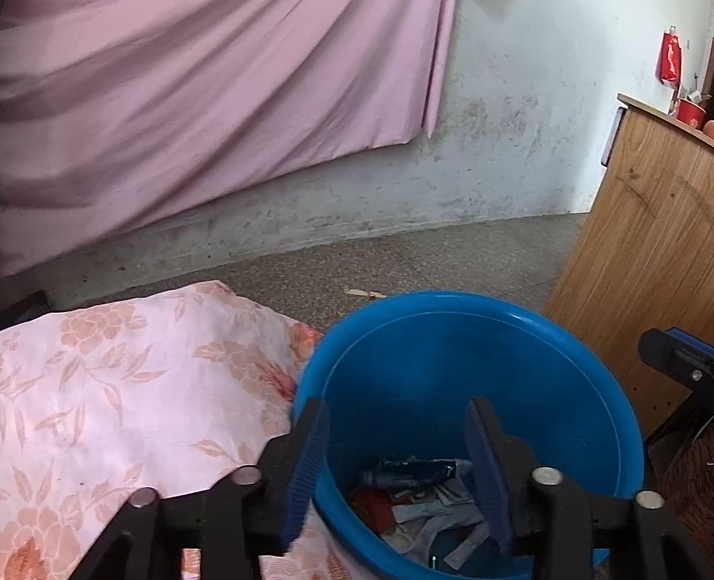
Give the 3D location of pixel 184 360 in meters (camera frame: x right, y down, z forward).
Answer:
(-0.106, 0.041, 0.200)

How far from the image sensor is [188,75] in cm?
68.3

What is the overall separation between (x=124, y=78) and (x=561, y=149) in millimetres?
1785

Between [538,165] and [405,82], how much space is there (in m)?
0.91

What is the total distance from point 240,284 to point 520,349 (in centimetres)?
87.6

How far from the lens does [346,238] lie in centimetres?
127.0

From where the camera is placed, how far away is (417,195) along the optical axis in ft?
4.24

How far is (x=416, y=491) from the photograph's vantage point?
38.6 cm

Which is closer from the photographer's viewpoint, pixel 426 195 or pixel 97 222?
pixel 97 222

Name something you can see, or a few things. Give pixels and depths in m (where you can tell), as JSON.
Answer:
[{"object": "floral quilt", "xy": [72, 389]}, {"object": "pink sheet", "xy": [203, 81], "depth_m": 0.712}, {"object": "blue basin", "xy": [469, 365], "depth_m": 0.347}]

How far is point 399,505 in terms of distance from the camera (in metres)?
0.37

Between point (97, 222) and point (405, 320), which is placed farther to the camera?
point (97, 222)

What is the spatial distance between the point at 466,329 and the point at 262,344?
0.18 metres

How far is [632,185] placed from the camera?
0.50 metres

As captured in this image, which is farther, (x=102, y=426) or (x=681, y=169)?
(x=681, y=169)

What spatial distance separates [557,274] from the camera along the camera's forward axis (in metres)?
1.28

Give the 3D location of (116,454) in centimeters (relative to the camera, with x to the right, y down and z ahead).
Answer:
(-12.8, 8.2, 14.5)

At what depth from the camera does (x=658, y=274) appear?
485mm
